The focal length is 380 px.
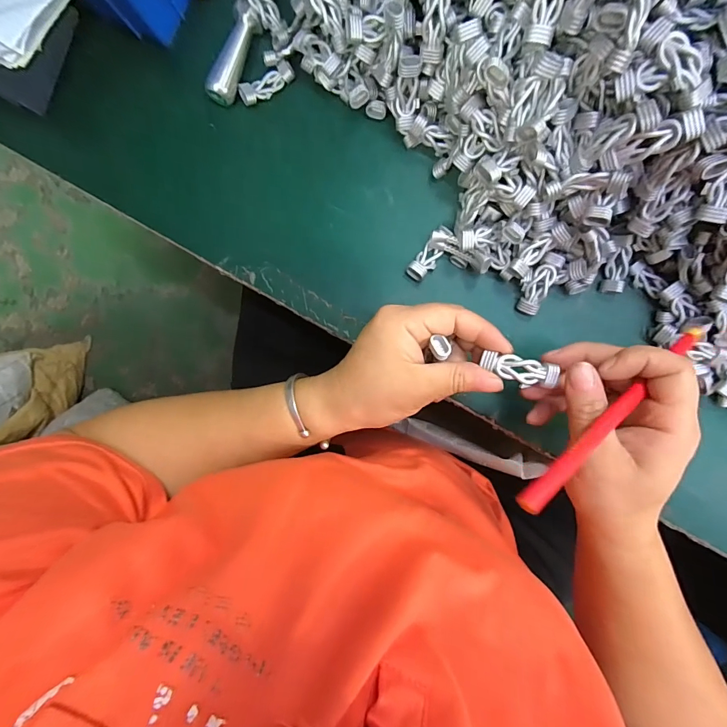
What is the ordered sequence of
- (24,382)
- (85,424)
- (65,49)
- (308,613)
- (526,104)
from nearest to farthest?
1. (308,613)
2. (526,104)
3. (85,424)
4. (65,49)
5. (24,382)

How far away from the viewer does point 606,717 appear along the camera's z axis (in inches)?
6.87

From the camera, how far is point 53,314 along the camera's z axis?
3.785 feet

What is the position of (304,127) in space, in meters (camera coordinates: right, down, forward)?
(-0.047, -0.188, 0.304)

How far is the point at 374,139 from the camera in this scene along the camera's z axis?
29.8 centimetres

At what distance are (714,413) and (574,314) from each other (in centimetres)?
13.1

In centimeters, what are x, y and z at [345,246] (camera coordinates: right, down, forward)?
(-1.4, -9.4, 30.6)

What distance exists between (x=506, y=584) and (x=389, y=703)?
0.100 m

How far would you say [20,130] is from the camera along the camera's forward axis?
31.5 cm

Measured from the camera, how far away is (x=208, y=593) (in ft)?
0.472

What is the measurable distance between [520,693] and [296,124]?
0.387 meters

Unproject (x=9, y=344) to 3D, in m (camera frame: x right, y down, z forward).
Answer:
(-1.107, -0.058, 1.195)

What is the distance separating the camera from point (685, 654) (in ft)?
0.754

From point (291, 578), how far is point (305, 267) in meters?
0.225

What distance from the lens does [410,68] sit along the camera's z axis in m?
0.252

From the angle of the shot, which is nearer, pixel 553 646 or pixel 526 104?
pixel 553 646

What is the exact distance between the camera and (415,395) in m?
0.230

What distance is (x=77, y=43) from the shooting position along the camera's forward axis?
31.3 centimetres

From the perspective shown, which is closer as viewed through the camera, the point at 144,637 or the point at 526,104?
the point at 144,637

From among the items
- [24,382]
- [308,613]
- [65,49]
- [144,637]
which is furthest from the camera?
[24,382]

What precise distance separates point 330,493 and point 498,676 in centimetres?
11.6

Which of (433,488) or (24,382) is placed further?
(24,382)

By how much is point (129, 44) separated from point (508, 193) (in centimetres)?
32.5
